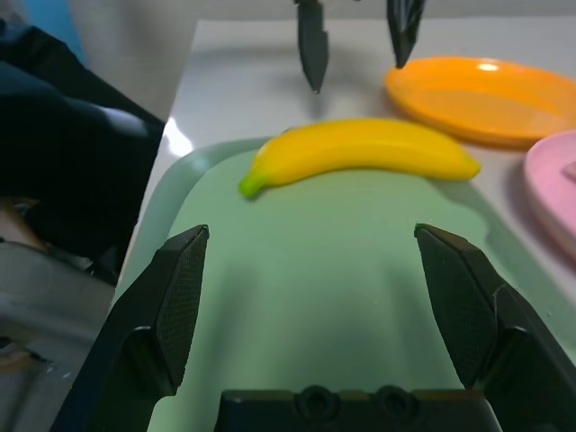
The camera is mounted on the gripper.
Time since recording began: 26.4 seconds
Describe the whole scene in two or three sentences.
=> A yellow banana with a green tip lies across the far edge of a pale green tray on a white table. An orange plate and part of a pink plate are to the right, and dark gripper jaws show at the bottom and top of the view. Dark fabric, which may be someone's clothing, is at the left.
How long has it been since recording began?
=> It has been 26.4 seconds since recording began.
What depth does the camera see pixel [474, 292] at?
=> The depth is 3.5 in.
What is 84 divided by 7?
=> 84 divided by 7 is 12.
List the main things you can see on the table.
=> Banana, green tray, orange plate, pink plate
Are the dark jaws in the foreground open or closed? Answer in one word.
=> Open
